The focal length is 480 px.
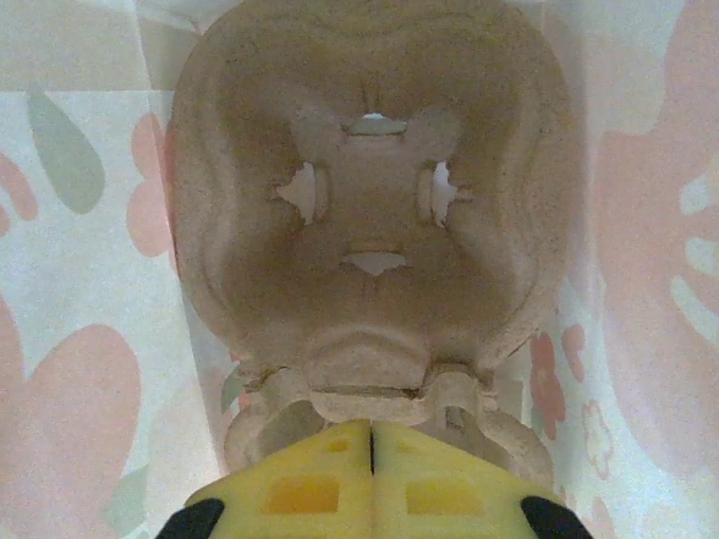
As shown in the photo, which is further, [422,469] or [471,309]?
[471,309]

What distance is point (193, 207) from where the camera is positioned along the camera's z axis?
0.130m

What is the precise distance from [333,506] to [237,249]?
8.2 cm

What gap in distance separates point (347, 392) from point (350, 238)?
4.9cm

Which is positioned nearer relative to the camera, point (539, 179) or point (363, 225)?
point (539, 179)

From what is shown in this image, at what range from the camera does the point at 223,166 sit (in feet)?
0.424

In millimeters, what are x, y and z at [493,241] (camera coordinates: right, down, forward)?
(36, -8, 130)

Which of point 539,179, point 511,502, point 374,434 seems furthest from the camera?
point 539,179

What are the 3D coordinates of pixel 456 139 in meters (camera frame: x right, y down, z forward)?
(0.028, -0.037, 0.137)

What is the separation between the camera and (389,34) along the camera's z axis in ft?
0.394

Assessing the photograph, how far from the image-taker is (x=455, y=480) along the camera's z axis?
0.231ft

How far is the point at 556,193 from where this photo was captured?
0.400 feet

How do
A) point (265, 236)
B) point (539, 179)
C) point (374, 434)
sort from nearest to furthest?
point (374, 434)
point (539, 179)
point (265, 236)

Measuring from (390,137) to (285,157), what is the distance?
3.2cm

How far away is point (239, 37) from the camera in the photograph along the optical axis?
0.122 metres

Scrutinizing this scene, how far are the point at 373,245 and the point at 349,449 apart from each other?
0.084 metres

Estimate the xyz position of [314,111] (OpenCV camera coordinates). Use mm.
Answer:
(-13, -45, 136)

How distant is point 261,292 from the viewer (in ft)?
0.459

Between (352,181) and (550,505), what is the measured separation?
109 mm

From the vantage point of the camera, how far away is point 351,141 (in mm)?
144

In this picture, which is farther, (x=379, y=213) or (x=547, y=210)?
(x=379, y=213)

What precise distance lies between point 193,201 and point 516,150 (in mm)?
86

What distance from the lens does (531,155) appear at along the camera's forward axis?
12.1cm
